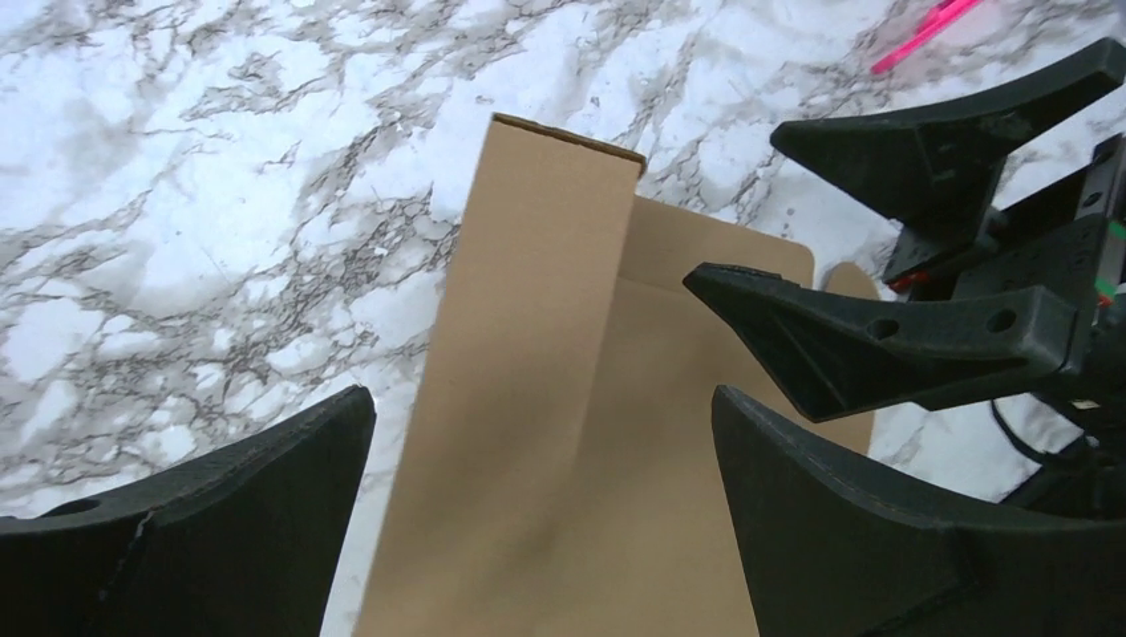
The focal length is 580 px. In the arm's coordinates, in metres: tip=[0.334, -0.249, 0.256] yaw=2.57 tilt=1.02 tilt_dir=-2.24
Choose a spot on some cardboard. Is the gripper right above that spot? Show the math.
Cardboard: pixel (529, 385)
Where the gripper would land: (522, 399)
Error right in the image ≈ 0.003 m
Error up in the image ≈ 0.005 m
Image right, in the arm's axes = (cos(yaw), sin(yaw)) = (cos(2.57), sin(2.57)) = (-0.841, 0.541)
Image up, in the arm's axes = (-sin(yaw), cos(yaw)) = (-0.541, -0.841)
Move = error right · image right + error up · image up = 0.003 · (-0.841, 0.541) + 0.005 · (-0.541, -0.841) = (-0.005, -0.003) m
Target = tip + move = (0.334, -0.249) + (-0.005, -0.003) = (0.329, -0.252) m
Length of the move = √((-0.005)² + (-0.003)²) = 0.006 m
Lined up (within 0.02 m)? 0.006 < 0.02, so yes
